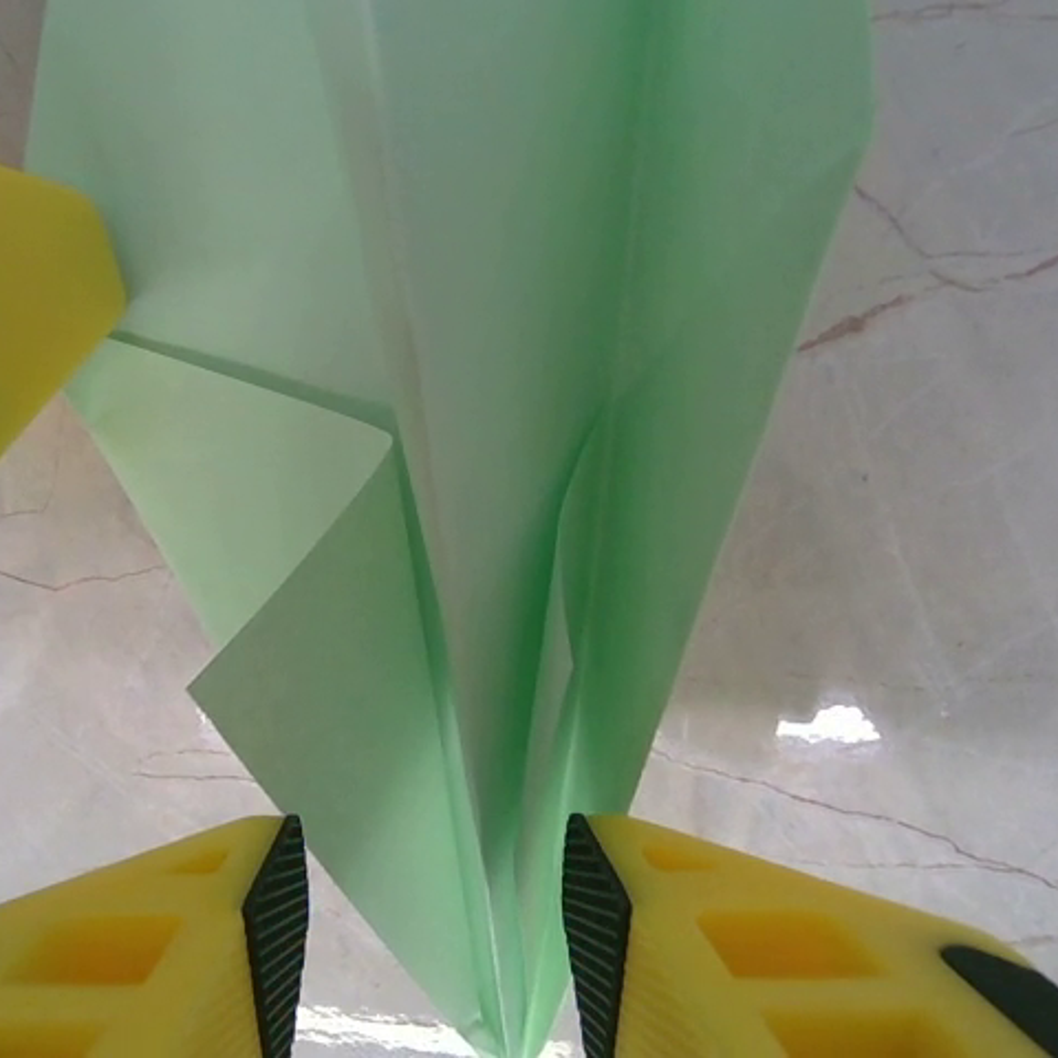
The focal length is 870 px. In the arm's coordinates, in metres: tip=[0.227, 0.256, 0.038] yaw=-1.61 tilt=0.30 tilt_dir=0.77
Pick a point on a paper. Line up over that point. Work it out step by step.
Paper: pixel (470, 263)
Spot straight below the gripper: (473, 748)
Gap right in the picture ≈ 0.000 m
Gap up in the picture ≈ 0.062 m
Picture right, in the arm's axes = (cos(yaw), sin(yaw)) = (cos(-1.61), sin(-1.61)) = (-0.039, -0.999)
Picture up, in the arm's axes = (-sin(yaw), cos(yaw)) = (0.999, -0.039)
Move = gap right × picture right + gap up × picture up = 0.000 × (-0.039, -0.999) + 0.062 × (0.999, -0.039) = (0.062, -0.002) m
New position = tip + move = (0.227, 0.256) + (0.062, -0.002) = (0.289, 0.254) m
Length of the move = √(0.062² + (-0.002)²) = 0.062 m
Lined up to begin with (within 0.02 m)? 0.062 ≥ 0.02, so no
